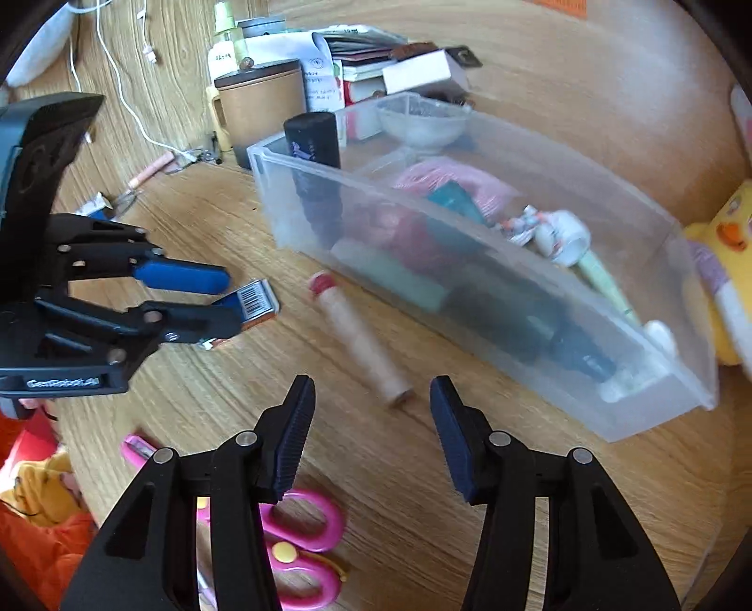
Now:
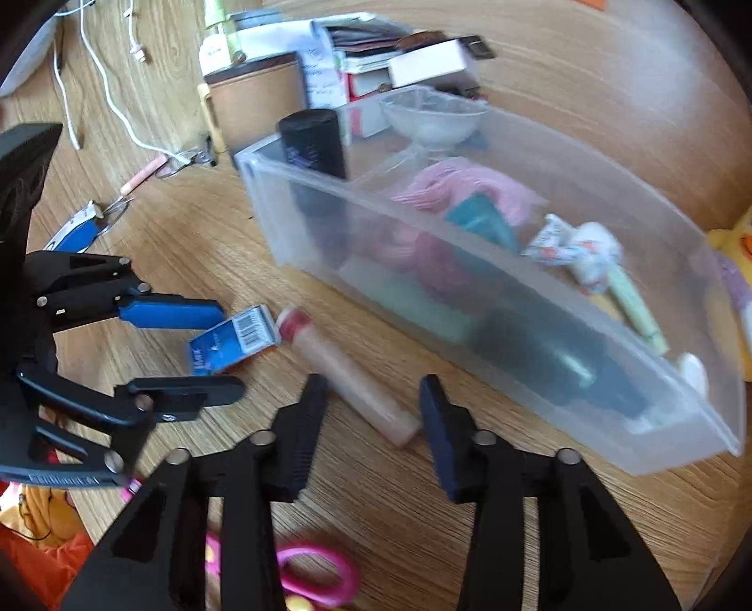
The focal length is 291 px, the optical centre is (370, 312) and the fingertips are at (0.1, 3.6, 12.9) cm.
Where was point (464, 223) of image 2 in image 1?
[440, 207]
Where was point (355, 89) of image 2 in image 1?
[351, 95]
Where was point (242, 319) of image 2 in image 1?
[245, 291]
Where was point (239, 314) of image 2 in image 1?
[243, 287]
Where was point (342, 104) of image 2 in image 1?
[339, 108]
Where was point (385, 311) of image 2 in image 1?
[372, 284]
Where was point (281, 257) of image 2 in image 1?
[281, 241]
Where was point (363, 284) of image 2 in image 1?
[353, 262]
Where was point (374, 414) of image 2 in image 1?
[364, 372]
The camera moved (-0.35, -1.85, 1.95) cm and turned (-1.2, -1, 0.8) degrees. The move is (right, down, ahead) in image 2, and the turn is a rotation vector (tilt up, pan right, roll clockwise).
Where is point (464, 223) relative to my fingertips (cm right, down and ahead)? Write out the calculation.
In image 1: (440, 207)
Lens distortion: too large to triangulate
Depth by eye ≈ 11.6 cm
Right of the camera ≈ 4.0 cm
Down from the camera ≈ -3.8 cm
Offset = (right, down, depth) − fingertips = (4.0, -3.8, 11.6) − (0.1, 3.6, 12.9) = (3.9, -7.4, -1.3) cm
Would the fingertips close on that exact spot? no
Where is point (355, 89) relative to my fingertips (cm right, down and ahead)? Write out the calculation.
In image 1: (351, 95)
Lens distortion: too large to triangulate
Depth by eye ≈ 21.9 cm
Right of the camera ≈ -1.5 cm
Down from the camera ≈ -21.4 cm
Offset = (right, down, depth) − fingertips = (-1.5, -21.4, 21.9) − (0.1, 3.6, 12.9) = (-1.6, -25.0, 9.0) cm
Would the fingertips close on that exact spot? no
